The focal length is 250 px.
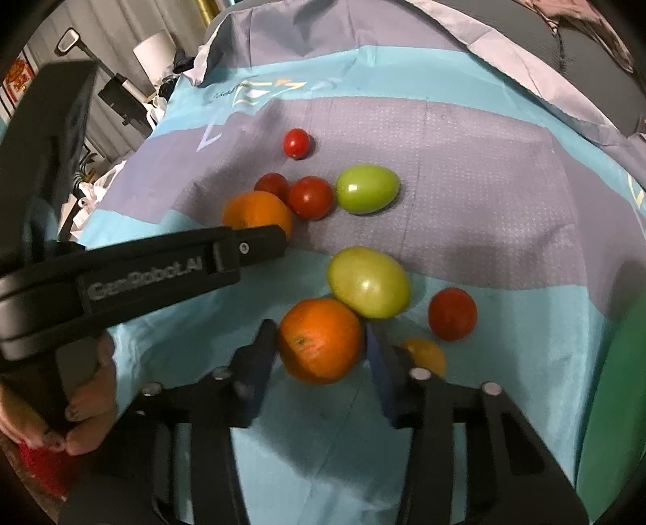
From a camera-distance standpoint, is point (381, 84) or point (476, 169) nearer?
point (476, 169)

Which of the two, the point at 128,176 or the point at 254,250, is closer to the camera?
the point at 254,250

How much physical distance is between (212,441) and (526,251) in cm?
17.6

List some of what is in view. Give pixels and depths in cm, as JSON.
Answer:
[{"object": "green tomato", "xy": [369, 282], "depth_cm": 11.4}, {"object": "red tomato", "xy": [451, 313], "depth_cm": 10.7}, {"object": "small yellow tomato", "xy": [426, 355], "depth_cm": 10.3}]

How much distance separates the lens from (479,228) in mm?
140

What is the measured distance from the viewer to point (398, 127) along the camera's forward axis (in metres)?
0.19

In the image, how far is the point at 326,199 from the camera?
0.523ft

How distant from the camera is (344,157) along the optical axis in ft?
0.65

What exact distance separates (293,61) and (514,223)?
0.48 m

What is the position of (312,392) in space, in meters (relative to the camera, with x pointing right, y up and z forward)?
(-0.006, -0.066, 0.116)

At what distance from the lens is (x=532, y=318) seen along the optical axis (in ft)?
0.32

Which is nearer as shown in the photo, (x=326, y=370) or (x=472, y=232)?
(x=326, y=370)

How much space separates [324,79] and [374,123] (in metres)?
0.18

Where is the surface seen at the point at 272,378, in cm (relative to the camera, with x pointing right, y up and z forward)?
(-2.8, -6.3, 12.5)

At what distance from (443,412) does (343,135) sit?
0.22m

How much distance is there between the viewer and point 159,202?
23.1 cm

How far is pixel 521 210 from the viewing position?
12.7 centimetres

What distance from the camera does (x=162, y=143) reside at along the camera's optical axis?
1.019ft
